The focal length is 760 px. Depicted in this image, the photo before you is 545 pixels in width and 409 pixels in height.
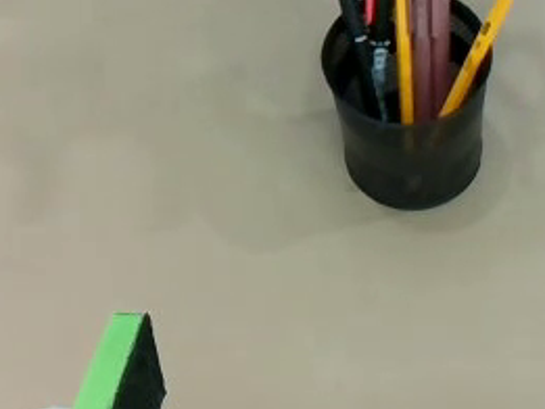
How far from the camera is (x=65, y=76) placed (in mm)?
516

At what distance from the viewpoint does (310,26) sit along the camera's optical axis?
19.45 inches

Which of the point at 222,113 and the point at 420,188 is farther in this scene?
the point at 222,113

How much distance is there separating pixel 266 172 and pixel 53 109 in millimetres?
162

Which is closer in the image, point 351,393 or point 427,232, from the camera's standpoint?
point 351,393

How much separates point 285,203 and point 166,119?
0.331 ft

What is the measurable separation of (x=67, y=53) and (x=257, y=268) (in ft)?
0.723

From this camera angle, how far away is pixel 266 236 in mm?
438

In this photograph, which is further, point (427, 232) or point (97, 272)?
point (97, 272)

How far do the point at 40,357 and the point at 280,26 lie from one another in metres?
0.263

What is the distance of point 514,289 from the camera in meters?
0.397

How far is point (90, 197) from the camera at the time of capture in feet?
1.548

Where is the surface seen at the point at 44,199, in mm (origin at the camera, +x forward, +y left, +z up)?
(478, 147, 1)

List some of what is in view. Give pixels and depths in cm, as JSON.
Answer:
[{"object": "pen holder", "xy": [412, 136], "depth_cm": 35.9}]

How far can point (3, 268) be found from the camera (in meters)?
0.463

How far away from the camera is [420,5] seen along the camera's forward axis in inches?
14.12

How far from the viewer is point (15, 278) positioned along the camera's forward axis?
458 millimetres

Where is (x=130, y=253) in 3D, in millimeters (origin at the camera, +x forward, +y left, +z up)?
(450, 85, -30)
